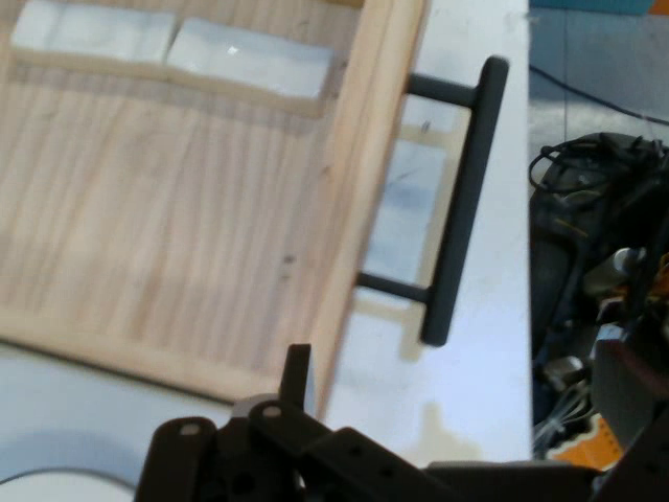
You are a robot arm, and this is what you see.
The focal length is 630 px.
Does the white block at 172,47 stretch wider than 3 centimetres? yes
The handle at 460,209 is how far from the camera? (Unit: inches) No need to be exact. Around 14 inches.
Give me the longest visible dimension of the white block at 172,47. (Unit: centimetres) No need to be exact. It comes to about 11 centimetres.
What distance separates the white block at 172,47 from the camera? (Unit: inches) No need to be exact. About 16 inches from the camera.
